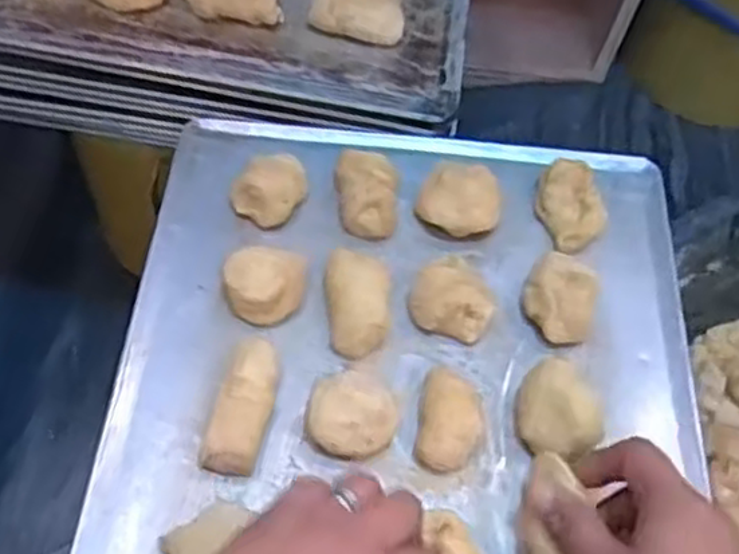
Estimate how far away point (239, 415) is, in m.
0.463
